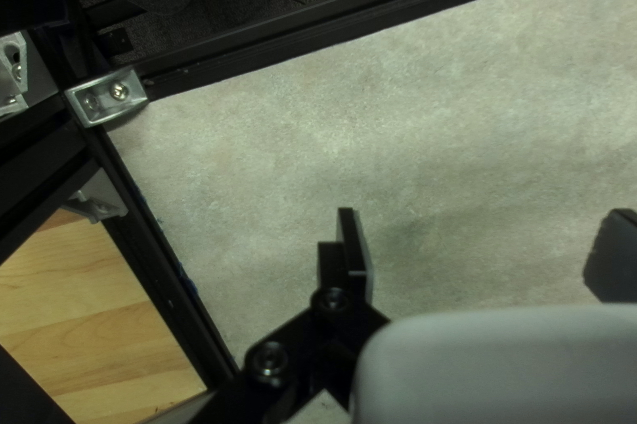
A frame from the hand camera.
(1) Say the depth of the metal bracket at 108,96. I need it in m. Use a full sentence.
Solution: From the viewpoint of this photo, the metal bracket at 108,96 is 0.214 m away.
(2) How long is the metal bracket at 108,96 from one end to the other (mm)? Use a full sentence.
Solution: The longest measurement of the metal bracket at 108,96 is around 34 mm.
